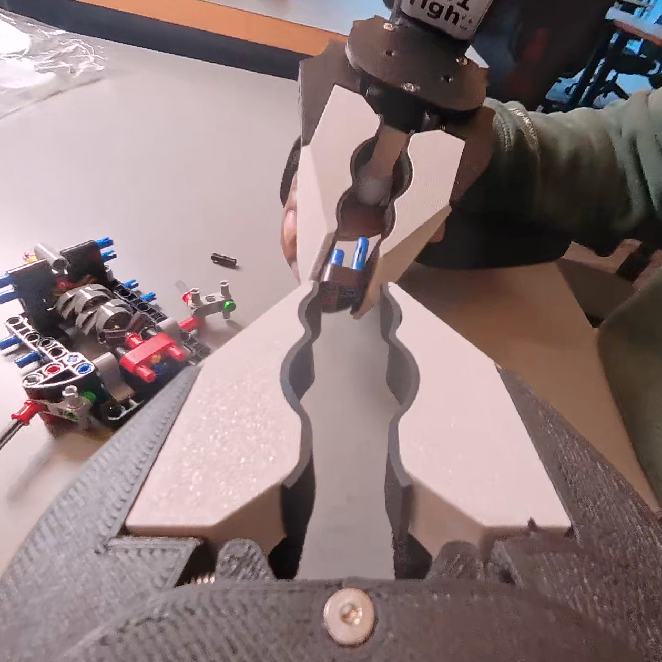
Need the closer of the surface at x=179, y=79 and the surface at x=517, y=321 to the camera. The surface at x=517, y=321
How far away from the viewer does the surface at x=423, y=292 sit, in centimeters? Approximately 30.1 cm
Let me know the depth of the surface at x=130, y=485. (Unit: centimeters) Approximately 7.1 cm
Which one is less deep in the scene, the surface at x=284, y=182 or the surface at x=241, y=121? The surface at x=284, y=182
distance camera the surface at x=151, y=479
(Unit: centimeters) Approximately 7.2 cm
